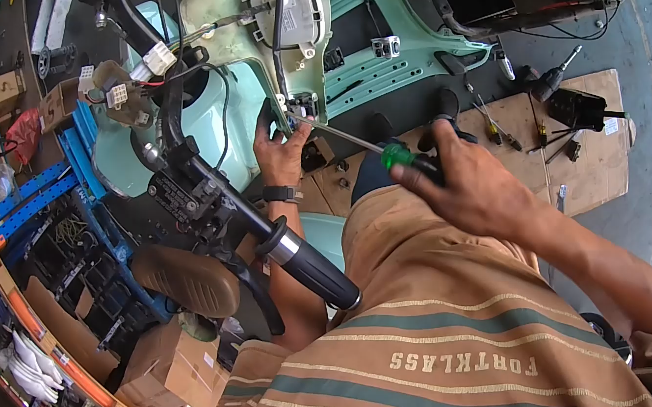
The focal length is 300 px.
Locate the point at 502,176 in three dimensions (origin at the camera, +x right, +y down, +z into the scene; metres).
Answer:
(0.154, -0.027, 0.235)

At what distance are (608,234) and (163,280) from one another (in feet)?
8.678

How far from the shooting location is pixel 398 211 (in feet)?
1.451

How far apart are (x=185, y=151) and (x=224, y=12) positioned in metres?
0.255

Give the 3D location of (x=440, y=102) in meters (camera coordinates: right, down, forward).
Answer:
(0.450, -0.423, 1.128)

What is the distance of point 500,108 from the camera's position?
1.111 m

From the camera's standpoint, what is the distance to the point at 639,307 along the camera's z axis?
0.464 ft

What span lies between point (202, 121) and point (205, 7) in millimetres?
161

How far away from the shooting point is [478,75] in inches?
41.88

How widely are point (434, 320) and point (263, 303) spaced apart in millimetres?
187

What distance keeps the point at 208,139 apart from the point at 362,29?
55.4 centimetres

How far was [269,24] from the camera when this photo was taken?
1.235 feet

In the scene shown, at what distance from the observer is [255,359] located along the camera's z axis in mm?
336

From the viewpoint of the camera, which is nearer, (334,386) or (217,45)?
(334,386)

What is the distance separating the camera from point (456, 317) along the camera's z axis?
0.743 feet

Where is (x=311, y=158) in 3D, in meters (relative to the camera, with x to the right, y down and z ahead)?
(-0.067, -0.198, 1.338)

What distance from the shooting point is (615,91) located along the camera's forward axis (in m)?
0.932

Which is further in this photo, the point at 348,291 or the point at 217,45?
the point at 217,45

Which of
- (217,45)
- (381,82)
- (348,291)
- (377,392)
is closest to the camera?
(377,392)

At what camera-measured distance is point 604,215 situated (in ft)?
4.252

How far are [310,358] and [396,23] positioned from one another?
782mm

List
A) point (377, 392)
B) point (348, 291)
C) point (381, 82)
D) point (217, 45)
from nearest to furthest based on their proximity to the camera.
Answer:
point (377, 392) < point (348, 291) < point (217, 45) < point (381, 82)
